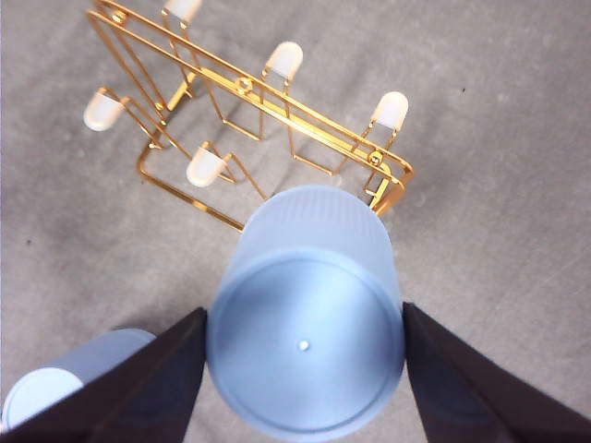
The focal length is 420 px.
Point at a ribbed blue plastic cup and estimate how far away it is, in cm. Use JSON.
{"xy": [307, 332], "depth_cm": 11.9}
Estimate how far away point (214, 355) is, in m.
0.12
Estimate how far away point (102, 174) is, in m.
0.42
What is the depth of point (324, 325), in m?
0.12
